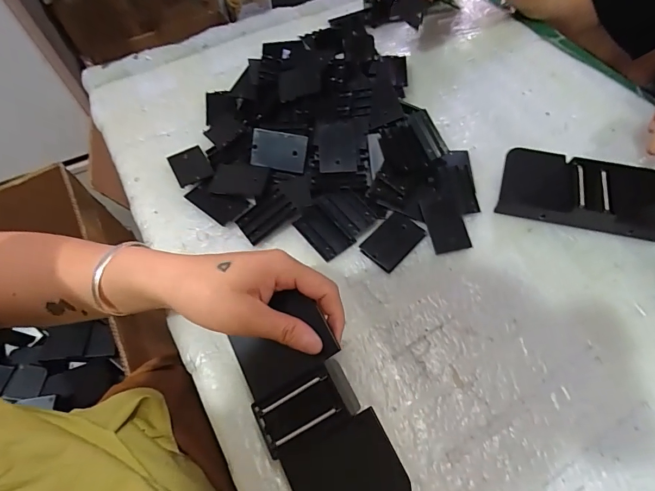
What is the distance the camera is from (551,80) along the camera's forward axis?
45.6 centimetres

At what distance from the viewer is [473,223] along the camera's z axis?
364 mm

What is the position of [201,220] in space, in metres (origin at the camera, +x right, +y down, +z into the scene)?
(-0.120, -0.024, 0.379)

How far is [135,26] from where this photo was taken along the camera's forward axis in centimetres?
127.5

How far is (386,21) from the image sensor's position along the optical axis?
53.0 cm

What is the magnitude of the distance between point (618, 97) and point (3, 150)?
163.4 cm

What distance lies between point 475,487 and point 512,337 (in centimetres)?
11.5

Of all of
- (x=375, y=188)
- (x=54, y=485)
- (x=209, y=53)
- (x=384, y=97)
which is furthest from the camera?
(x=209, y=53)

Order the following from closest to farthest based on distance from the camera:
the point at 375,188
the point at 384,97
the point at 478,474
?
1. the point at 478,474
2. the point at 375,188
3. the point at 384,97

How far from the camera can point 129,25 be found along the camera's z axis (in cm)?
124.3

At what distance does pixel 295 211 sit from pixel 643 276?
321mm

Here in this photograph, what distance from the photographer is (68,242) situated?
316mm

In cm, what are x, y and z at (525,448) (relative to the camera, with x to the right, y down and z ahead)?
(14.4, 14.8, 27.3)

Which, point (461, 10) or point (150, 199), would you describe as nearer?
point (150, 199)

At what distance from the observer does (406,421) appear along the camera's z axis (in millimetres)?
285

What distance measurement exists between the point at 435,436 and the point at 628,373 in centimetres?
16.3

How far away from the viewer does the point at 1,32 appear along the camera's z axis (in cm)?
108.2

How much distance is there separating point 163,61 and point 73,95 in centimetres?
97.9

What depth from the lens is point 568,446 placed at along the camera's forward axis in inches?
10.68

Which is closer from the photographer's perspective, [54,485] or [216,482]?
[54,485]

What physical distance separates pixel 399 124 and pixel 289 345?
0.25 meters

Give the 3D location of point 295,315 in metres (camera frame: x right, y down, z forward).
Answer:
(-0.022, 0.049, 0.271)

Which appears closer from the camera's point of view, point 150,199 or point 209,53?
point 150,199
